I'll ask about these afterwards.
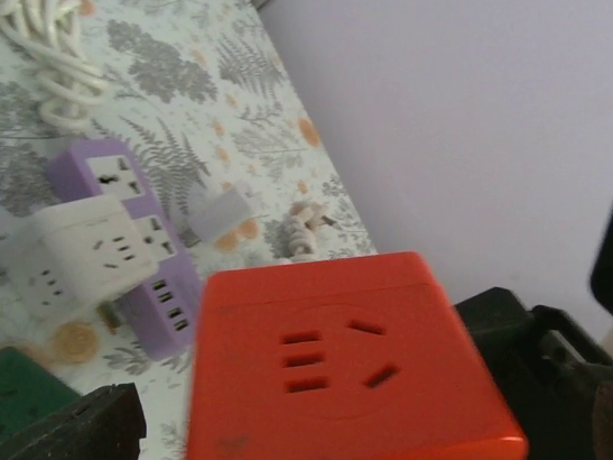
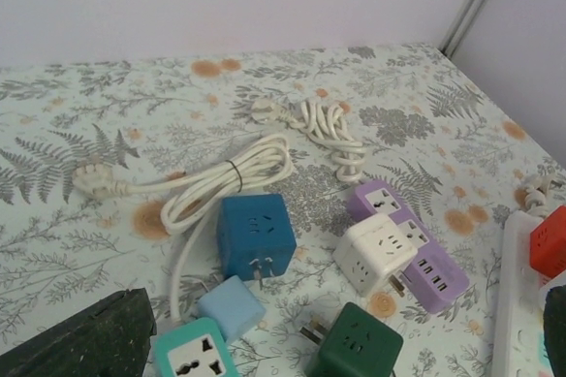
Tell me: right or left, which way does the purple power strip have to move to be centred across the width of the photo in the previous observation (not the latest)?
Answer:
Right
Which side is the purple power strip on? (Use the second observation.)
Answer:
Right
